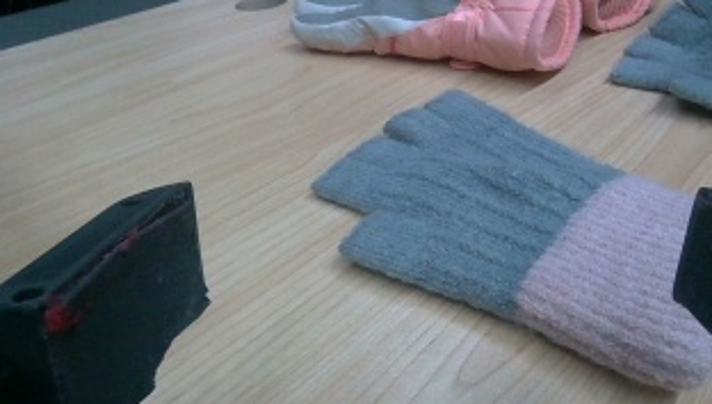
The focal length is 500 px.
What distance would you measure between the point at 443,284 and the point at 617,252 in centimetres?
5.5

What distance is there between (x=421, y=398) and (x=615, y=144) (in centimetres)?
15.8

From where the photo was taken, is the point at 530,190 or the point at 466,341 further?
the point at 530,190

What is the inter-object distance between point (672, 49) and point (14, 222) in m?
0.354

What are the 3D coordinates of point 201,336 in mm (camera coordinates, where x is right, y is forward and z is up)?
(-50, 166, -44)

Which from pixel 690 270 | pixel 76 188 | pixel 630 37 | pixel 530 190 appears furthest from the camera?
pixel 630 37

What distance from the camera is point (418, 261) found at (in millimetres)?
168

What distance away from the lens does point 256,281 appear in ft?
0.601

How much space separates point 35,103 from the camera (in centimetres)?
33.5

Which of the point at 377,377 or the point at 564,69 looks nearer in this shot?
the point at 377,377

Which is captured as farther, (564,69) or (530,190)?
(564,69)

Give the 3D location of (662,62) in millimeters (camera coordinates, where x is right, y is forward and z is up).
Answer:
(176, 268, 80)

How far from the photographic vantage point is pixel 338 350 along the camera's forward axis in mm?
156

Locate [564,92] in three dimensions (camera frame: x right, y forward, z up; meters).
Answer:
(0.119, 0.271, 0.062)

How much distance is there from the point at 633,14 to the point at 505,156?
0.217 m

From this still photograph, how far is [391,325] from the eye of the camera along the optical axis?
6.32 inches

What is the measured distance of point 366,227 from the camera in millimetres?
184

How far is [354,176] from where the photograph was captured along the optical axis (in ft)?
0.703

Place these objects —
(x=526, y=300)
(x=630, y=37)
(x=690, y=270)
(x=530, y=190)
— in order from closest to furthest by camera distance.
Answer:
1. (x=690, y=270)
2. (x=526, y=300)
3. (x=530, y=190)
4. (x=630, y=37)

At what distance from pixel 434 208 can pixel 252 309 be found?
2.94 inches

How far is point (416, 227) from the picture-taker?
0.181m

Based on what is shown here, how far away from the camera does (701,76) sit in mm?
247

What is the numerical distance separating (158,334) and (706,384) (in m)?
0.141
